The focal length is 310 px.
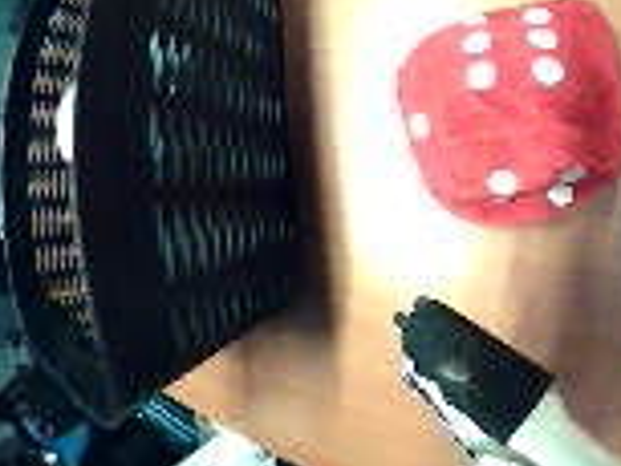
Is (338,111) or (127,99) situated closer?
(127,99)

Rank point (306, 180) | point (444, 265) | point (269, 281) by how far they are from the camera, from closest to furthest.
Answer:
point (444, 265)
point (269, 281)
point (306, 180)

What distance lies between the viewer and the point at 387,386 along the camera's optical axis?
181mm

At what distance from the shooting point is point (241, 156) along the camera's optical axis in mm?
165

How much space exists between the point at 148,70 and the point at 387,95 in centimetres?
12.6

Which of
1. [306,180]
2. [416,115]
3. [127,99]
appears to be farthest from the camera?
[306,180]

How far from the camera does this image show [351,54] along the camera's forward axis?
0.587ft

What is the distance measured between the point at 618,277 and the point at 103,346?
230 millimetres

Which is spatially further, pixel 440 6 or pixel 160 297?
pixel 440 6

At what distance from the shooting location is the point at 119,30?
9.7 centimetres

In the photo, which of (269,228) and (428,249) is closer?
(428,249)

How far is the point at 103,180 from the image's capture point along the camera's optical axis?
0.096 metres

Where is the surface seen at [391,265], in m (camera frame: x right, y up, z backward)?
(0.048, -0.019, -0.175)

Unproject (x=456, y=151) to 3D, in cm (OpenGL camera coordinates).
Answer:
(5.7, 3.3, -11.1)

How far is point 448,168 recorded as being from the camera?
119 millimetres

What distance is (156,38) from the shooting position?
0.114m

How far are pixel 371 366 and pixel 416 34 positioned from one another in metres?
0.212

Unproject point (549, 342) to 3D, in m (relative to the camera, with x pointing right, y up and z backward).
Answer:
(0.130, -0.058, -0.128)

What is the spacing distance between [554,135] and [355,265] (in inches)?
5.15

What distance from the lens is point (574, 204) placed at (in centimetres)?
12.0

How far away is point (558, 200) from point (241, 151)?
158 millimetres

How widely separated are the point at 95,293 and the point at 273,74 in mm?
169

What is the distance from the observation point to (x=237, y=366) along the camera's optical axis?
258mm
